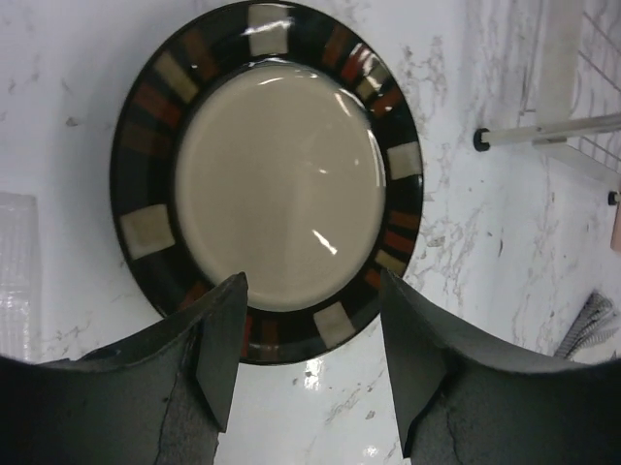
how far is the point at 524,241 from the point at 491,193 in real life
0.098 m

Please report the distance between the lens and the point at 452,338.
0.083 m

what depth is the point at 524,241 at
0.458 m

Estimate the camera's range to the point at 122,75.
0.199 m

